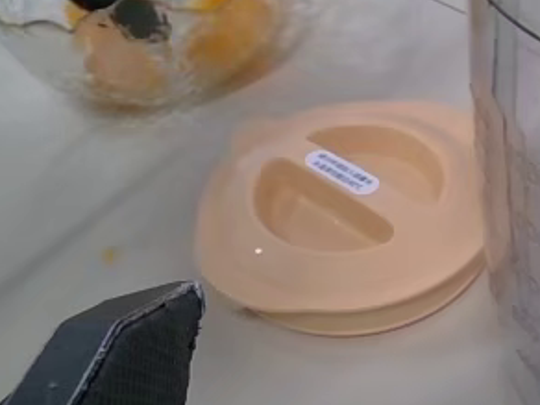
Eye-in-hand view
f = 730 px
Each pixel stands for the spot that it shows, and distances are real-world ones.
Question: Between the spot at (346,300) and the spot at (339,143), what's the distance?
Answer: about 3.8 inches

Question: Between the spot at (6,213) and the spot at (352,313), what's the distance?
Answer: about 7.9 inches

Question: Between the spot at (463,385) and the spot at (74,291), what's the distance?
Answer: about 7.0 inches

